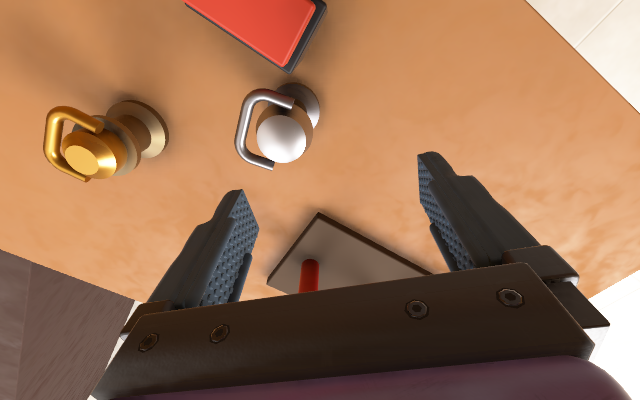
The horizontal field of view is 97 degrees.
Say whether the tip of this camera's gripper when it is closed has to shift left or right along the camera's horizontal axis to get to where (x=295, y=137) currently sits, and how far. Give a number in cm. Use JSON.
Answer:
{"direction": "left", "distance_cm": 2.3}

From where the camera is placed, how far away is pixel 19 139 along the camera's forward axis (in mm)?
292

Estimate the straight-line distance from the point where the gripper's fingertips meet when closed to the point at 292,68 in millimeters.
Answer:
86

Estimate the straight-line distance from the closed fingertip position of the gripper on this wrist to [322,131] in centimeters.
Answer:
14.1

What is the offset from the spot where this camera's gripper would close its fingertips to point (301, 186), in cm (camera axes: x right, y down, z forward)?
(-2.7, -1.2, 15.8)

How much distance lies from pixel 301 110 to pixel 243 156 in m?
0.053

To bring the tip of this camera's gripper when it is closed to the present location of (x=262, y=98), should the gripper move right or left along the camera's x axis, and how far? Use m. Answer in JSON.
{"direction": "left", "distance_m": 0.044}

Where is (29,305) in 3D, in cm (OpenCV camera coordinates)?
(-45.4, 16.5, 44.3)

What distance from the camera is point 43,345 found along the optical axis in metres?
0.591

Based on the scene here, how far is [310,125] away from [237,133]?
2.03 inches

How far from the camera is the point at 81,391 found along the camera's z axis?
1420 millimetres

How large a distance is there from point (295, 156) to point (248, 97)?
0.161 ft

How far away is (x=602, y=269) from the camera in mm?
362

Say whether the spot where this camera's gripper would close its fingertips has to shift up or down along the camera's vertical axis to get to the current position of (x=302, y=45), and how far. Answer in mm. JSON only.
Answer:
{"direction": "up", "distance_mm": 89}

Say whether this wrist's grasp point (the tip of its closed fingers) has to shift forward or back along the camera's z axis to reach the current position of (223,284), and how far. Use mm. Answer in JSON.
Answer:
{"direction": "back", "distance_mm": 38}

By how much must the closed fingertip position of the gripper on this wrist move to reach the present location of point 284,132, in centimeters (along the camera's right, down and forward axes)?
(-3.0, -4.2, 3.6)

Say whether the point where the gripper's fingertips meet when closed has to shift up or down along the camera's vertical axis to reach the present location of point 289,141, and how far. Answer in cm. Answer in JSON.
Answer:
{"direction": "up", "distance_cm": 3.7}

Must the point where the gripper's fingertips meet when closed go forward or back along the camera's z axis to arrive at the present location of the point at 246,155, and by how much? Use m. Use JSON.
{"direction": "forward", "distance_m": 0.052}

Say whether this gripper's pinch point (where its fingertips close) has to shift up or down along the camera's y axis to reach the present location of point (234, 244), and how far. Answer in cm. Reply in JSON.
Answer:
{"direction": "down", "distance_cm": 2.4}

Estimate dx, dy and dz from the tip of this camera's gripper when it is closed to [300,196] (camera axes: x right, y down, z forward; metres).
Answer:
(-0.028, -0.001, 0.165)
